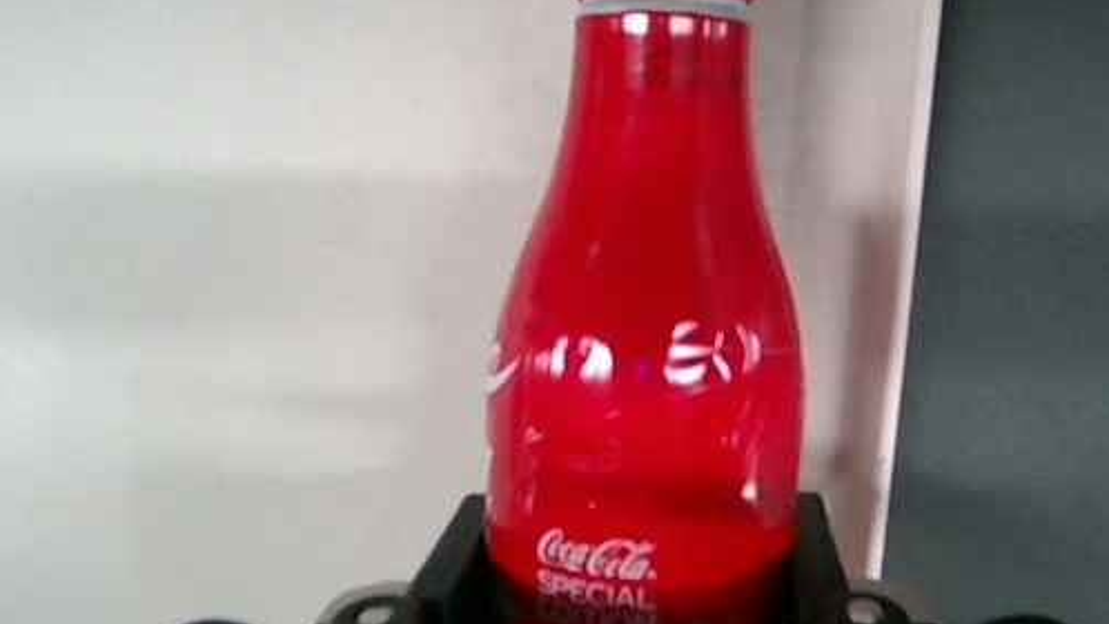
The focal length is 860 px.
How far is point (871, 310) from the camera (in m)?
0.174
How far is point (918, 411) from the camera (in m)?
0.179
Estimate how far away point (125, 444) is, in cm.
17.9
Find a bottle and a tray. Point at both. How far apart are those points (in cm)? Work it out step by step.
Bottle: at (646, 375), depth ≈ 11.1 cm
Tray: at (270, 7), depth ≈ 16.8 cm
Difference across the image ≈ 10.0 cm
Depth difference = 16.8 - 11.1 = 5.7 cm
Distance = √(difference across the image² + depth difference²) = √(10.0² + 5.7²) = 11.5 cm
